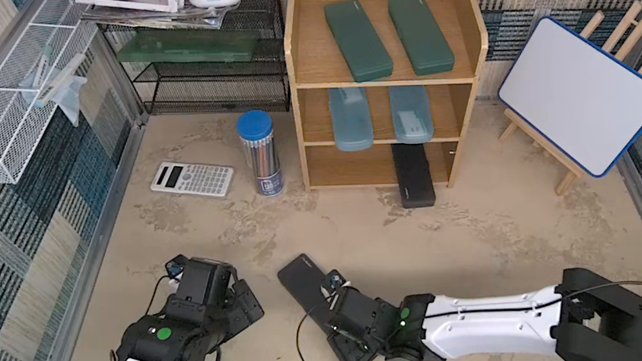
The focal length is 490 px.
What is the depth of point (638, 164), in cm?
115.1
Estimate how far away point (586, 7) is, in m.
1.067
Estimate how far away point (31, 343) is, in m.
0.855
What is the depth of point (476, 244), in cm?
99.4
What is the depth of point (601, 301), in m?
0.484
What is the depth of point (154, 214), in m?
1.043
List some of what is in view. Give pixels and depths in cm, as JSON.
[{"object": "white calculator", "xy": [168, 177], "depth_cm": 108.5}, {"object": "wooden easel", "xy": [624, 39], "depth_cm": 91.4}, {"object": "green cutting mat", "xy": [155, 46], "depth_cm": 100.2}, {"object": "black wire rack", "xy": [190, 86], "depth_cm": 121.1}, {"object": "white board blue frame", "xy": [602, 106], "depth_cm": 89.2}, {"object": "blue-lid pencil canister", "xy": [255, 128], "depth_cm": 93.3}]
